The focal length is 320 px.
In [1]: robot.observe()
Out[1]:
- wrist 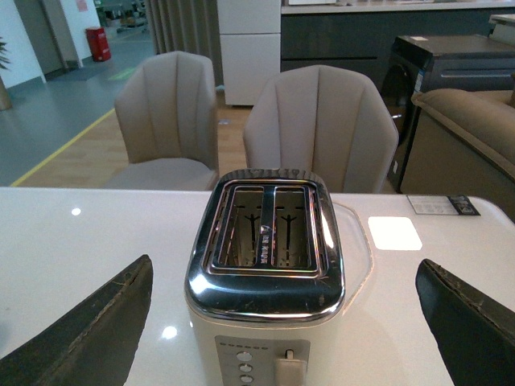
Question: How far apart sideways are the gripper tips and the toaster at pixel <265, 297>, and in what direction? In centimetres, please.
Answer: left 0.1

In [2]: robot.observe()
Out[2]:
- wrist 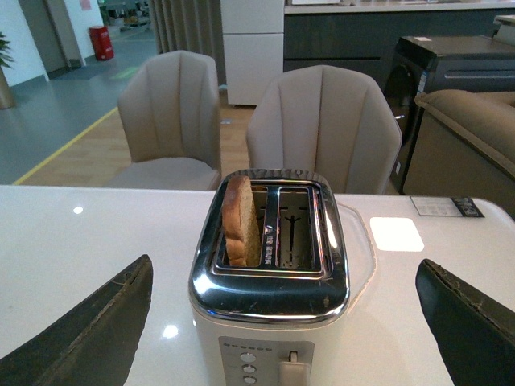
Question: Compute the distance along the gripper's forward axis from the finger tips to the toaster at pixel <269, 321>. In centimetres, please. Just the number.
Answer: 10.3

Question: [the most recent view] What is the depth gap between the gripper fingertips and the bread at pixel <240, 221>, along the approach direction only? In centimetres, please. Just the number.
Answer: 19.6

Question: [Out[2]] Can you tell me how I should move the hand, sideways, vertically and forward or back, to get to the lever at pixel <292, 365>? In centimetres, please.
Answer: right 2.3, down 20.3, forward 9.5

